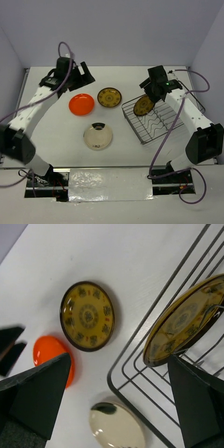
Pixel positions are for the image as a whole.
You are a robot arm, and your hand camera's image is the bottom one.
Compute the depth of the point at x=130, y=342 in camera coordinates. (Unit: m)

The point at x=130, y=342 sits about 0.369 m away.

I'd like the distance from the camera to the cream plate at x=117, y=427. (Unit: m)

Close to 0.426 m.

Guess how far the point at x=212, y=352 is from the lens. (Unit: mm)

Roughly 287 mm.

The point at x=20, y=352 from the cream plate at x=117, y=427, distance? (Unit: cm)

About 27.1 cm.

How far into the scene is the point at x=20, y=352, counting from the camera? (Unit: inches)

Depth: 15.1 in.

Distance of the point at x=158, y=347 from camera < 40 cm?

Yes

